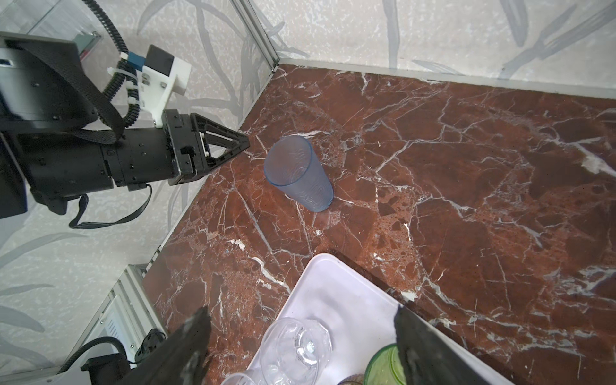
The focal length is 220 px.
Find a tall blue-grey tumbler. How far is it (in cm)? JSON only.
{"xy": [309, 182], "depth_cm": 32.3}
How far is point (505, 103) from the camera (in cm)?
36.1
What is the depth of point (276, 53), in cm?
69.1
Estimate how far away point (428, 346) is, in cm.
7.2
